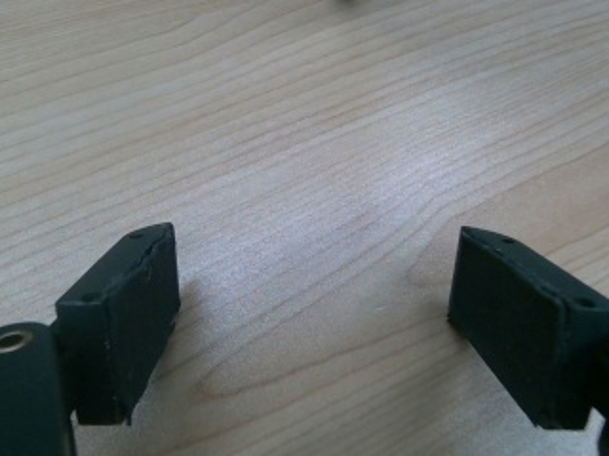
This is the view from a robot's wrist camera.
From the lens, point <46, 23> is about 15 centimetres away.
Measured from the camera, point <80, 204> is 12 centimetres away.
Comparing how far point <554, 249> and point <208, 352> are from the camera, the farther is point <554, 249>.
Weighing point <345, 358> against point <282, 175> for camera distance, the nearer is point <345, 358>.
